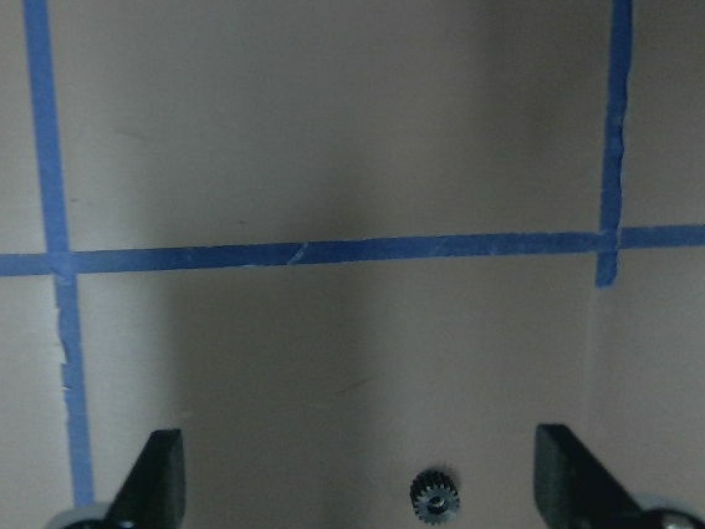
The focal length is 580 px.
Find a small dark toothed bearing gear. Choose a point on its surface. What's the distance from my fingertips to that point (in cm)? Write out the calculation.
Where the fingertips would meet: at (355, 439), depth ≈ 16.0 cm
Small dark toothed bearing gear: at (433, 492), depth ≈ 27.1 cm
Forward = object depth - fingertip depth = 27.1 - 16.0 = 11.1 cm
Right of the fingertips ≈ 4.5 cm
Down from the fingertips ≈ 6.5 cm
Total distance = √(forward² + right² + down²) = √(11.1² + 4.5² + 6.5²) = 13.6 cm
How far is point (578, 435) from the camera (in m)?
0.277
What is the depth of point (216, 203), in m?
0.252
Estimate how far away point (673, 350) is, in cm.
27.1
